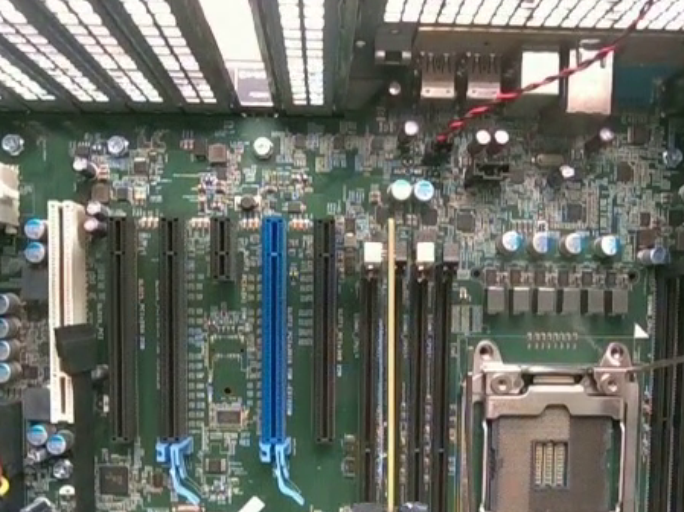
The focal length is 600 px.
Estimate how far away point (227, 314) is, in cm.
24.8
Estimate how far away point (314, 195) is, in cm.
24.6
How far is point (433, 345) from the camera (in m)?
0.249
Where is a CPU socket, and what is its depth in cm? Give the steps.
Position in the image: (558, 436)
Opposite edges: (463, 460), (637, 460)
Size in pixels = 637 - 463 = 174 px
True size ≈ 7.6 cm
Depth = focal length × true size / size in pixels = 600 × 7.6 / 174 = 26.2 cm
